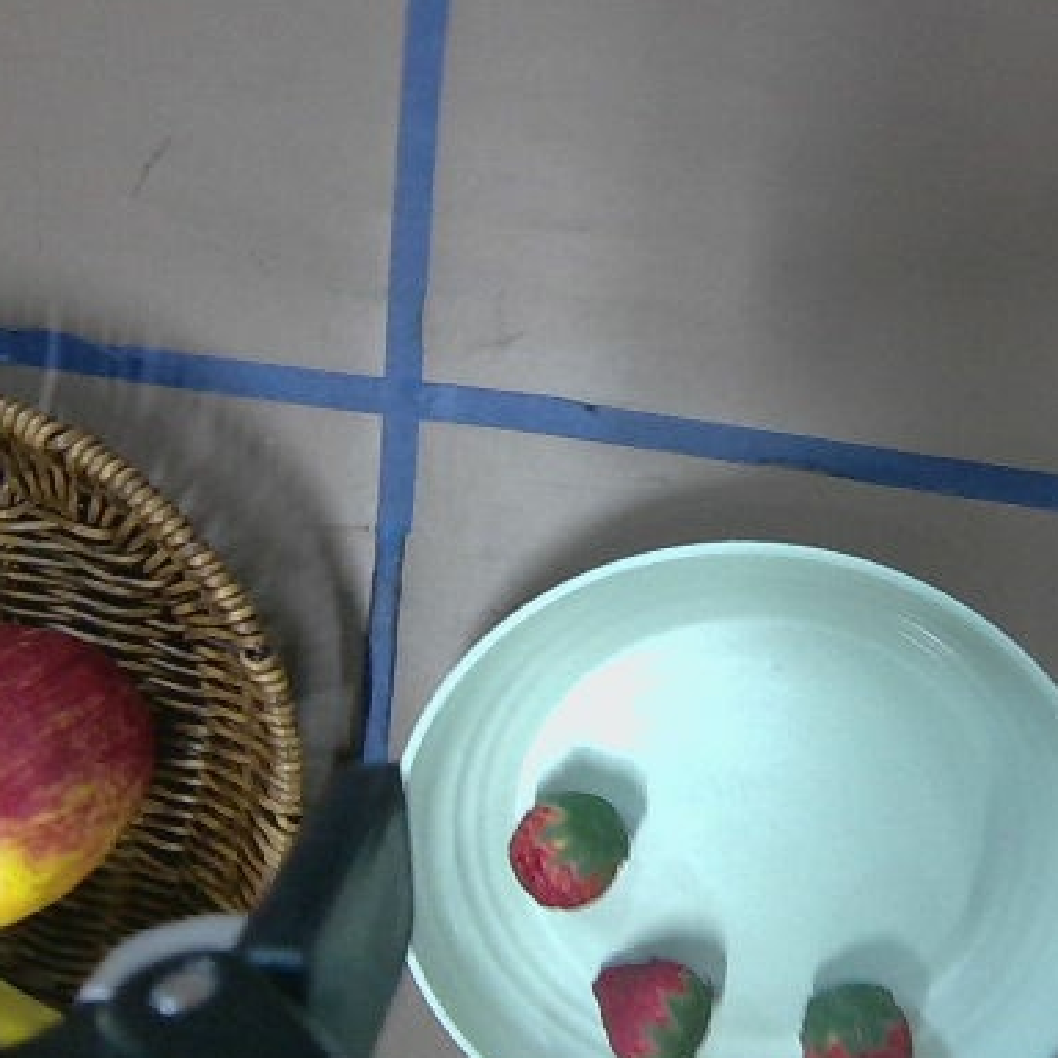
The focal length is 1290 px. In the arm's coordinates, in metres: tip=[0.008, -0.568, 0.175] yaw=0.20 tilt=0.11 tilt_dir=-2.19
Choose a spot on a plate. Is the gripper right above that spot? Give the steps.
Plate: pixel (858, 792)
Where the gripper would land: (814, 431)
Error right in the picture: about 0.012 m
Error up in the picture: about -0.099 m
Picture right, in the arm's axes = (cos(yaw), sin(yaw)) = (cos(0.20), sin(0.20)) = (0.980, 0.199)
Picture up, in the arm's axes = (-sin(yaw), cos(yaw)) = (-0.199, 0.980)
Move = error right * picture right + error up * picture up = 0.012 * (0.980, 0.199) + (-0.099) * (-0.199, 0.980) = (0.031, -0.095) m
Target = tip + move = (0.008, -0.568) + (0.031, -0.095) = (0.039, -0.663) m
Distance to move = sqrt(0.031^2 + (-0.095)^2) = 0.100 m
Lined up (within 0.02 m)? 0.100 >= 0.02, so no
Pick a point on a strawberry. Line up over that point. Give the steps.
Strawberry: pixel (852, 1029)
Where the gripper would land: (814, 431)
Error right in the picture: about 0.011 m
Error up in the picture: about -0.160 m
Picture right, in the arm's axes = (cos(yaw), sin(yaw)) = (cos(0.20), sin(0.20)) = (0.980, 0.199)
Picture up, in the arm's axes = (-sin(yaw), cos(yaw)) = (-0.199, 0.980)
Move = error right * picture right + error up * picture up = 0.011 * (0.980, 0.199) + (-0.160) * (-0.199, 0.980) = (0.043, -0.155) m
Target = tip + move = (0.008, -0.568) + (0.043, -0.155) = (0.051, -0.723) m
Distance to move = sqrt(0.043^2 + (-0.155)^2) = 0.161 m
Lined up to begin with (within 0.02 m)? 0.161 >= 0.02, so no
